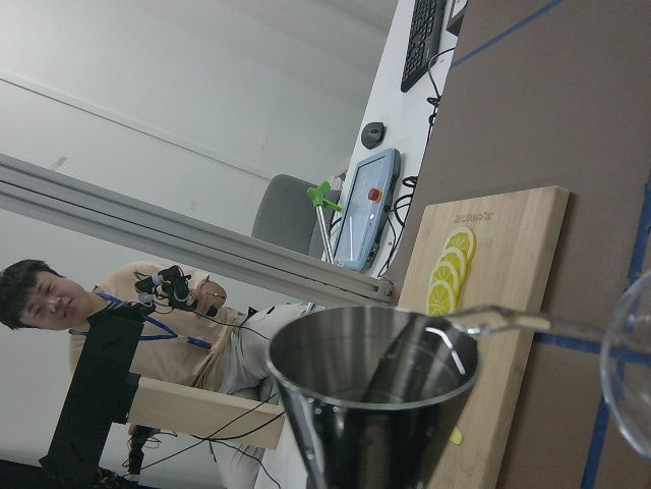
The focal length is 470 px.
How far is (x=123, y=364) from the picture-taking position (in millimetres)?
1176

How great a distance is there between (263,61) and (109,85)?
83.7 cm

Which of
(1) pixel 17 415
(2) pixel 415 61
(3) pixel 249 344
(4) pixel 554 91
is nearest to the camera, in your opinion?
(4) pixel 554 91

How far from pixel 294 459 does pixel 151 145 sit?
6.214ft

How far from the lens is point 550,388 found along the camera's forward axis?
15.74 inches

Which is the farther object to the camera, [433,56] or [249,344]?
[249,344]

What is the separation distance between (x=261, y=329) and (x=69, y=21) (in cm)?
196.7

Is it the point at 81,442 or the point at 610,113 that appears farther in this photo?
the point at 81,442

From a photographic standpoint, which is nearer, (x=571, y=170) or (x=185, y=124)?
(x=571, y=170)

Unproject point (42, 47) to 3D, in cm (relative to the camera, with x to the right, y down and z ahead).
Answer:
(-140.9, -99.1, 233.5)

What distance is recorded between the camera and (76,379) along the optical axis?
113.7 cm

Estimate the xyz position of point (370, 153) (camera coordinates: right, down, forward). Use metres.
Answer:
(0.125, -0.261, 1.318)

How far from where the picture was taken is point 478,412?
1.467 ft

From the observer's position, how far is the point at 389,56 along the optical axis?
1.438m

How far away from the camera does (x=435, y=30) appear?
3.681 feet

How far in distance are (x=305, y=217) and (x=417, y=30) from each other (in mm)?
978

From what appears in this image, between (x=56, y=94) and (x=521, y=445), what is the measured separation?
262.2cm

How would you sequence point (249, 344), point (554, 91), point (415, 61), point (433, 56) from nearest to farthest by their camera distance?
1. point (554, 91)
2. point (433, 56)
3. point (415, 61)
4. point (249, 344)

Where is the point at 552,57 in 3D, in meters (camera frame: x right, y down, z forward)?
(0.257, -0.215, 0.535)

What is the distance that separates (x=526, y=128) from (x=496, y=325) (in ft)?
0.784

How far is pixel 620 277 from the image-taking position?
371mm

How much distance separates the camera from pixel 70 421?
1.133 metres

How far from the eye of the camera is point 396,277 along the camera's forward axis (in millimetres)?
702
